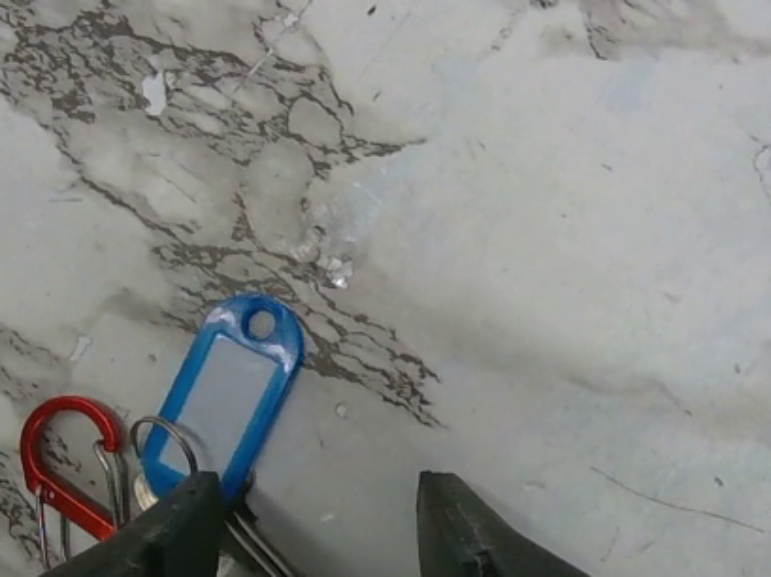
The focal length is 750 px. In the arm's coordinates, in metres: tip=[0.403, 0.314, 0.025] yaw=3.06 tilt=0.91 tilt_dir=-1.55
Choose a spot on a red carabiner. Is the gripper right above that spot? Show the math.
Red carabiner: pixel (66, 476)
Spot straight below the gripper: (323, 481)
Gap right in the image ≈ -0.057 m
Gap up in the image ≈ 0.000 m
Image right, in the arm's axes = (cos(yaw), sin(yaw)) = (cos(3.06), sin(3.06)) = (-0.997, 0.082)
Image up, in the arm's axes = (-sin(yaw), cos(yaw)) = (-0.082, -0.997)
Move = gap right · image right + gap up · image up = -0.057 · (-0.997, 0.082) + 0.000 · (-0.082, -0.997) = (0.057, -0.005) m
New position = tip + move = (0.403, 0.314) + (0.057, -0.005) = (0.460, 0.309) m
Length of the move = √(0.057² + (-0.005)²) = 0.057 m
Lined up (within 0.02 m)? 0.057 ≥ 0.02, so no
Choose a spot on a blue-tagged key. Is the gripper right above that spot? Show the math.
Blue-tagged key: pixel (232, 387)
Spot straight below the gripper: (323, 481)
Gap right in the image ≈ -0.020 m
Gap up in the image ≈ 0.019 m
Image right, in the arm's axes = (cos(yaw), sin(yaw)) = (cos(3.06), sin(3.06)) = (-0.997, 0.082)
Image up, in the arm's axes = (-sin(yaw), cos(yaw)) = (-0.082, -0.997)
Move = gap right · image right + gap up · image up = -0.020 · (-0.997, 0.082) + 0.019 · (-0.082, -0.997) = (0.018, -0.021) m
New position = tip + move = (0.403, 0.314) + (0.018, -0.021) = (0.421, 0.293) m
Length of the move = √(0.018² + (-0.021)²) = 0.028 m
Lined up (within 0.02 m)? 0.028 ≥ 0.02, so no
